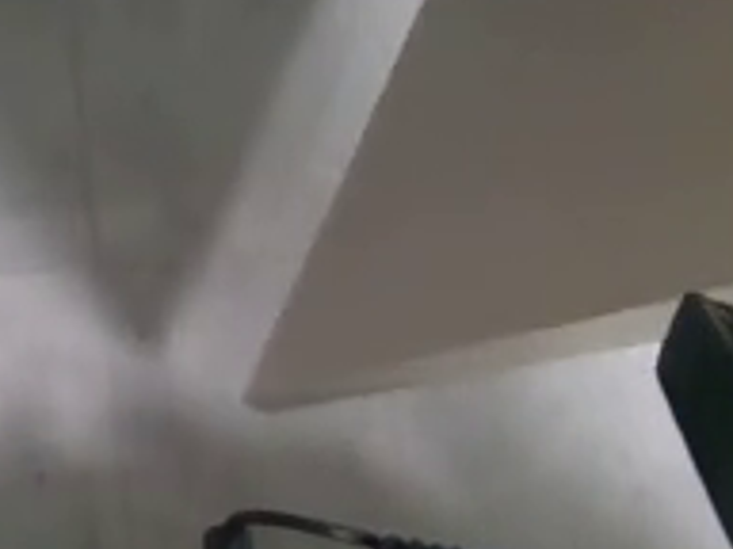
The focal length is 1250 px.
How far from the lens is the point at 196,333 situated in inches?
31.23

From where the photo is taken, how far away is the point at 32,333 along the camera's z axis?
751mm

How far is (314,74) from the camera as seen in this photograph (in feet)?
2.782

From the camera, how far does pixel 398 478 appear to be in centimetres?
84.1

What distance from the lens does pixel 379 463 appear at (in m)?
0.837

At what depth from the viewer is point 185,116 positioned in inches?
31.75

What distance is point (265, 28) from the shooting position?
2.742ft

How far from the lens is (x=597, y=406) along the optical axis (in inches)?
35.45

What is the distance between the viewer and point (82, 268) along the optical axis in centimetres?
76.8
